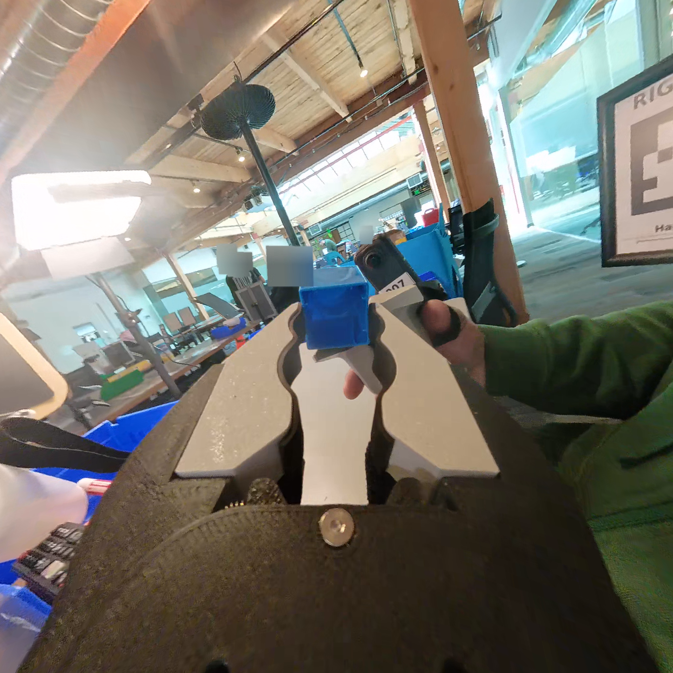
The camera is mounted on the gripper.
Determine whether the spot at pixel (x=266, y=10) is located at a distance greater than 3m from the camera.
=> nope
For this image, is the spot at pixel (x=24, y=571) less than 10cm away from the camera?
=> nope
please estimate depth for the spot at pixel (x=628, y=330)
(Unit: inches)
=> 11.2
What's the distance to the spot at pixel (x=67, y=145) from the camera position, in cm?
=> 234.6
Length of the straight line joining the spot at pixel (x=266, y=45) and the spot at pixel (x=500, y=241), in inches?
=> 139.1
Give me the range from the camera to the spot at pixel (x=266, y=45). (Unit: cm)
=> 309.8
